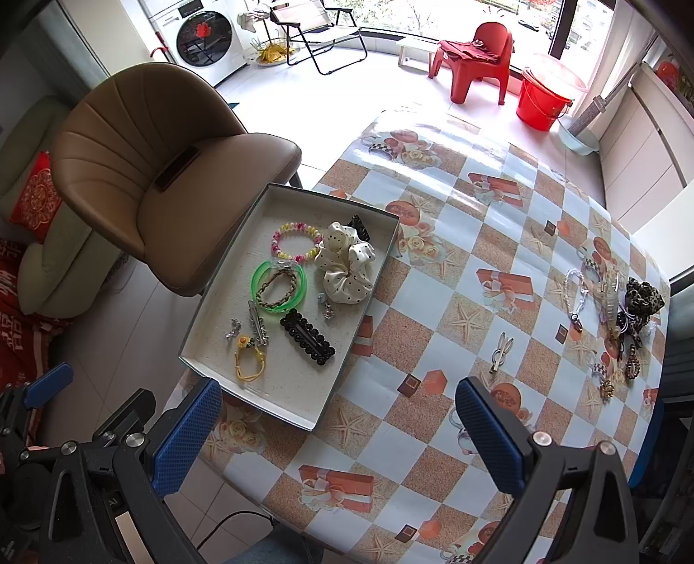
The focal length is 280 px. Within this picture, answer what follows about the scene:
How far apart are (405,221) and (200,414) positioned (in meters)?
0.369

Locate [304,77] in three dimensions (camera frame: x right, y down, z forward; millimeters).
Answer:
(-279, -1431, 1531)

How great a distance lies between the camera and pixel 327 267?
14.09 inches

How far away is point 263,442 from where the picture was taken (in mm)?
301

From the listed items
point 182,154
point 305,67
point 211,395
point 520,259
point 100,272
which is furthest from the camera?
point 305,67

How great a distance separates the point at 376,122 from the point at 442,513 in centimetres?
64.9

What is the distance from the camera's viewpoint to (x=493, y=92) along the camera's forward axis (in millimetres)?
1358

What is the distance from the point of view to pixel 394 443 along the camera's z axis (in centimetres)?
29.3

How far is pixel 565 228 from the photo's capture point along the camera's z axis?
36.9cm

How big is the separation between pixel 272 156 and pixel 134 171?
45.9 cm

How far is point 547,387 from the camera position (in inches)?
11.54

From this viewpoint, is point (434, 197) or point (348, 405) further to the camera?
point (434, 197)

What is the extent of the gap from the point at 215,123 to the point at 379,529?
0.980 metres

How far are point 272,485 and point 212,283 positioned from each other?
28.3 cm

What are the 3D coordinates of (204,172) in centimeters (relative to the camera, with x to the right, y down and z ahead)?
(-38.1, -30.2, 64.2)

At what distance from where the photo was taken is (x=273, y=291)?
0.369m

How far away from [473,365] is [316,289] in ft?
0.749

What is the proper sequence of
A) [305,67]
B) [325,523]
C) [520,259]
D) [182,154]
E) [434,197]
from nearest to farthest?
1. [325,523]
2. [520,259]
3. [434,197]
4. [182,154]
5. [305,67]

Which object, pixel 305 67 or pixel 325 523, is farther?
pixel 305 67

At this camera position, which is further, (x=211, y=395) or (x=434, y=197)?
(x=434, y=197)

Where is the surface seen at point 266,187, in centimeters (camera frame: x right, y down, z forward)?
(-12.2, -14.8, 40.1)

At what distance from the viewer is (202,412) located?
0.293ft

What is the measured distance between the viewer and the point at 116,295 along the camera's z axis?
1059 mm
